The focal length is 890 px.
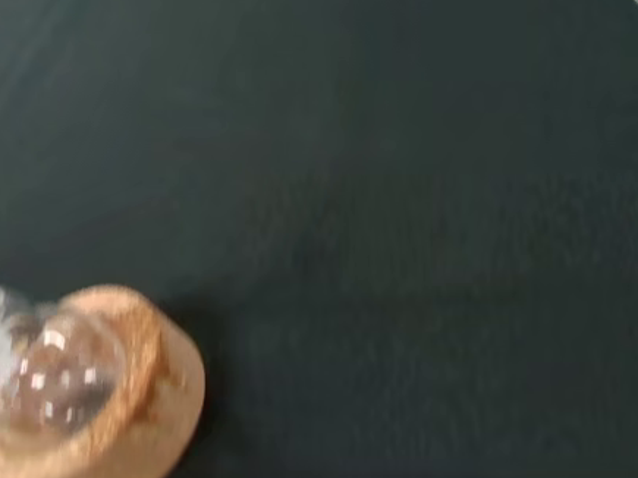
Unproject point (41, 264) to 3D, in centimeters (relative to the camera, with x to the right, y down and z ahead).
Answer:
(-12.6, 1.2, 41.4)

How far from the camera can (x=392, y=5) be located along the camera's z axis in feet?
1.354

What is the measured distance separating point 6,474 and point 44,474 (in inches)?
0.60

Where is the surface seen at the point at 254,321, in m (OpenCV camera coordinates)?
(-0.023, 0.030, 0.326)

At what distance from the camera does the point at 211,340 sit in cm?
33.1

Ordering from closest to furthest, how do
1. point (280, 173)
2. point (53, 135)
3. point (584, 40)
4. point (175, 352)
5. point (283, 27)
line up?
1. point (175, 352)
2. point (584, 40)
3. point (280, 173)
4. point (283, 27)
5. point (53, 135)

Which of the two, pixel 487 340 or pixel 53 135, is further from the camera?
pixel 53 135

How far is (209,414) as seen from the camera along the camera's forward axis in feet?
1.014

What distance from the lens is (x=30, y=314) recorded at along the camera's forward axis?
0.942 ft

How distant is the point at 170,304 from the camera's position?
355 millimetres

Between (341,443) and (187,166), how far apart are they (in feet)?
0.583

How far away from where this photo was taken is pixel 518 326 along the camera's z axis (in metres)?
0.272

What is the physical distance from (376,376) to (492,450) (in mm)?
49

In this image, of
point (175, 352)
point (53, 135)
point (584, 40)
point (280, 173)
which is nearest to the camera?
point (175, 352)

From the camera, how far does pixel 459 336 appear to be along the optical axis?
28.0 centimetres

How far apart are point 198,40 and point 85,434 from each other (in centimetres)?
25.8

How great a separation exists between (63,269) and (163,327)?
0.118 metres

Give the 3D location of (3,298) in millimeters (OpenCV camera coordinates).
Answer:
(-97, 18, 279)

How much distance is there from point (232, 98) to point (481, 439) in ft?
0.754

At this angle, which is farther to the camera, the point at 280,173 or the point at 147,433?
the point at 280,173

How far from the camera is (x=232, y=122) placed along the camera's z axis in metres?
0.415

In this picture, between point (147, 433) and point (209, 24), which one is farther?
point (209, 24)

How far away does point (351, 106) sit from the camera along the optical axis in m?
0.380
